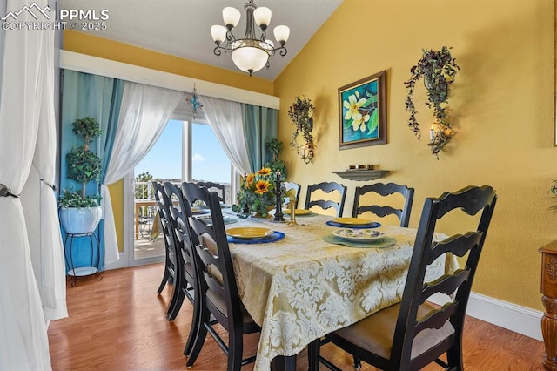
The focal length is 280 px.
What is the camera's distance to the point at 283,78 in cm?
453

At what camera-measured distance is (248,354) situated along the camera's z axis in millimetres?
1738

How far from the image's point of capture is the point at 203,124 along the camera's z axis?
4082 millimetres

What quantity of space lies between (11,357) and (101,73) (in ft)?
9.54

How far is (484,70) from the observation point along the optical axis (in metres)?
2.21

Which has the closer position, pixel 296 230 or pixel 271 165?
pixel 296 230

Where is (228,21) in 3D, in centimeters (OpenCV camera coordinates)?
(-37, -122, 212)

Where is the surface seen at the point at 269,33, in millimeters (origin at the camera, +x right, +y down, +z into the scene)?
(-122, -2029, 3787)

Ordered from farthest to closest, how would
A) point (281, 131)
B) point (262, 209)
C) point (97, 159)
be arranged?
point (281, 131) → point (97, 159) → point (262, 209)

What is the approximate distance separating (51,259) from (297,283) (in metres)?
1.64

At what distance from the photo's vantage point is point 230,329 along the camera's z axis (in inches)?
49.7

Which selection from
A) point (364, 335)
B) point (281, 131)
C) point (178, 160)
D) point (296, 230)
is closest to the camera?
point (364, 335)

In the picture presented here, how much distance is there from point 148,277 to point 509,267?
334 centimetres

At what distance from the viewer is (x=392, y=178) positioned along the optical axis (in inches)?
115

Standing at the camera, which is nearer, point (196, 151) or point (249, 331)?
point (249, 331)

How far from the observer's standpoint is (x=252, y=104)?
4.31 meters

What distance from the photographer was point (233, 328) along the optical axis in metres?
1.24

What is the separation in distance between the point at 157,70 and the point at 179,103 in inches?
18.6

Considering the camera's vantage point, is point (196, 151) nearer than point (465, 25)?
No

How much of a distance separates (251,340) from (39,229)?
1.50 m

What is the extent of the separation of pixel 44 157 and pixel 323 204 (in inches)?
79.4

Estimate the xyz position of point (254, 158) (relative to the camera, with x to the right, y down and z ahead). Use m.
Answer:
(-0.37, -0.43, 4.39)

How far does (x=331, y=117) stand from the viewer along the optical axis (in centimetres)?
366
